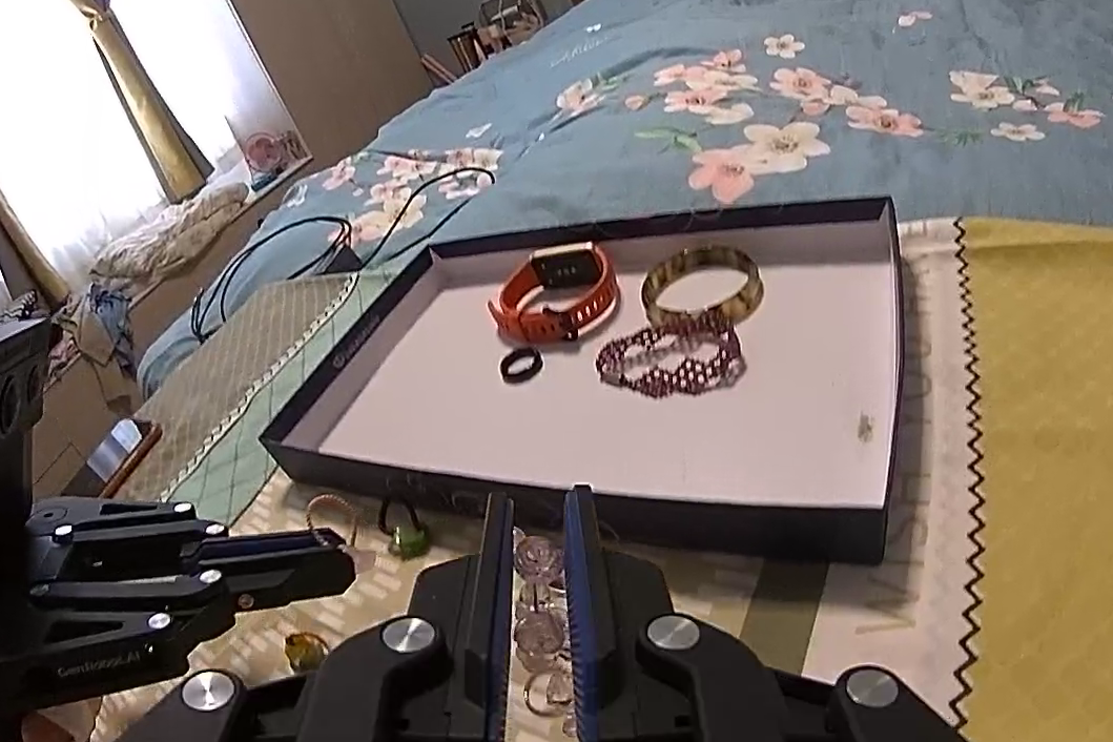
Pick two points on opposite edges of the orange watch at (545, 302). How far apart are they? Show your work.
Real size ~ 7.2 cm
Opposite edges: (504, 335), (607, 254)
Apparent size = sqrt((607 - 504)**2 + (335 - 254)**2) = 131 px
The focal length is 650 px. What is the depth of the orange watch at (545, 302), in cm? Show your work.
Depth = focal length * real size / apparent size = 650 * 7.2 / 131 = 35.7 cm
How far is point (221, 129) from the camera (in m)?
2.53
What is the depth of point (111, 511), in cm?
21.5
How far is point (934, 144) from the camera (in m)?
0.50
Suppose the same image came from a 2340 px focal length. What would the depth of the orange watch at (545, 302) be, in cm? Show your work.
Depth = focal length * real size / apparent size = 2340 * 7.2 / 131 = 128.6 cm
